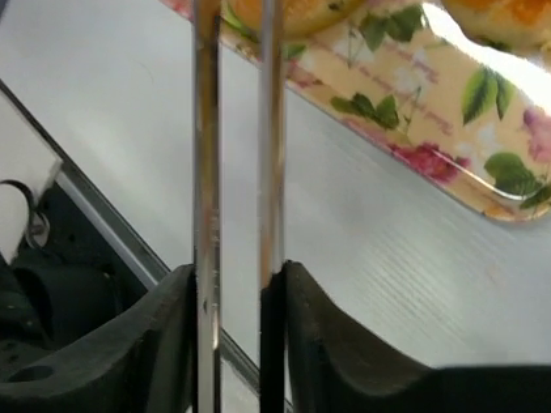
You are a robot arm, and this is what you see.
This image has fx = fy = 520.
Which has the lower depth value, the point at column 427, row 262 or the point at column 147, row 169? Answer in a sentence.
Of the point at column 147, row 169 and the point at column 427, row 262, the one nearer the lens is the point at column 427, row 262.

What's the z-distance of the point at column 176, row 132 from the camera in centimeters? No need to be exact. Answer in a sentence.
In this image, the depth of the point at column 176, row 132 is roughly 33 cm.

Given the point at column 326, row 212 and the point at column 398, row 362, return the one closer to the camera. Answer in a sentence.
Between the point at column 398, row 362 and the point at column 326, row 212, the nearer to the camera turns out to be the point at column 398, row 362.

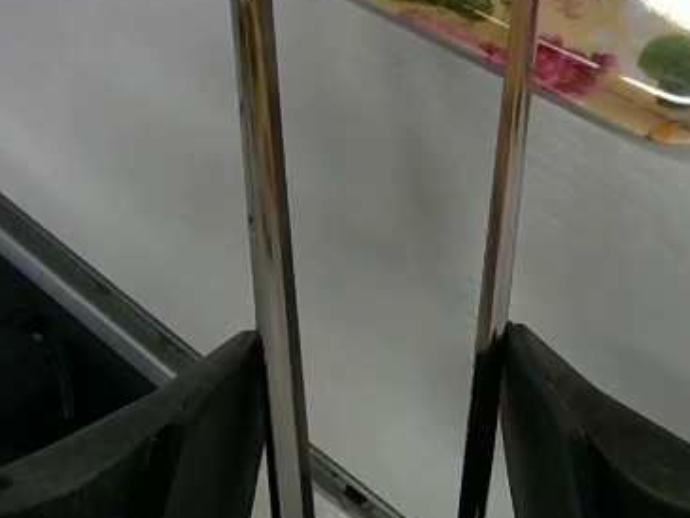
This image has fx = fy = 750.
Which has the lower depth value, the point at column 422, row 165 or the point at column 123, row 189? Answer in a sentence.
Of the point at column 123, row 189 and the point at column 422, row 165, the one nearer the lens is the point at column 422, row 165.

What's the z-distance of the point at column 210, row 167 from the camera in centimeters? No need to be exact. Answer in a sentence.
In this image, the depth of the point at column 210, row 167 is roughly 27 cm.

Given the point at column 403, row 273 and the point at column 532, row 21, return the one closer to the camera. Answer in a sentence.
Between the point at column 532, row 21 and the point at column 403, row 273, the nearer to the camera turns out to be the point at column 532, row 21.

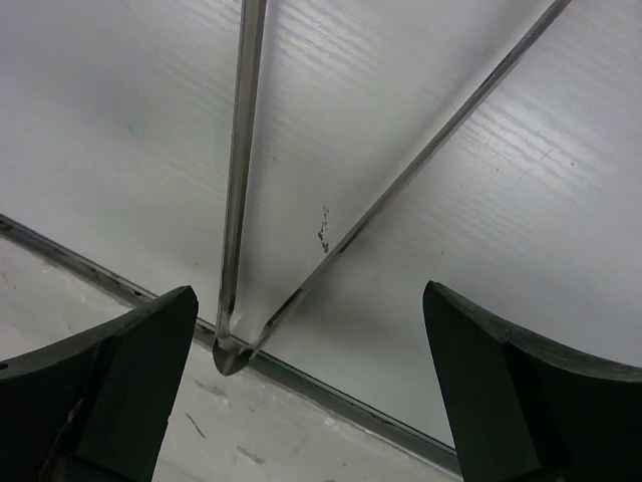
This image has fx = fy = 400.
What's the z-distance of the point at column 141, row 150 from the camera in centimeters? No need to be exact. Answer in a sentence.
In this image, the depth of the point at column 141, row 150 is roughly 19 cm.

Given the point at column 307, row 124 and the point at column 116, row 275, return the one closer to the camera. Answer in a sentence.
Between the point at column 116, row 275 and the point at column 307, row 124, the nearer to the camera turns out to be the point at column 307, row 124.

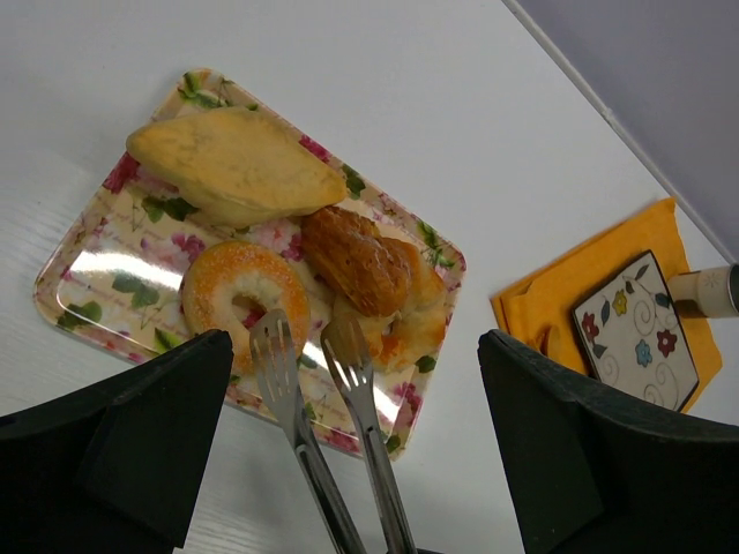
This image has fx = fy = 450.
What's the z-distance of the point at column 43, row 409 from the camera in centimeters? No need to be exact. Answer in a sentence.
In this image, the depth of the point at column 43, row 409 is roughly 8 cm.

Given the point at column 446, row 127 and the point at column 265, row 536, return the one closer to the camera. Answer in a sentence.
Between the point at column 265, row 536 and the point at column 446, row 127, the nearer to the camera turns out to be the point at column 265, row 536.

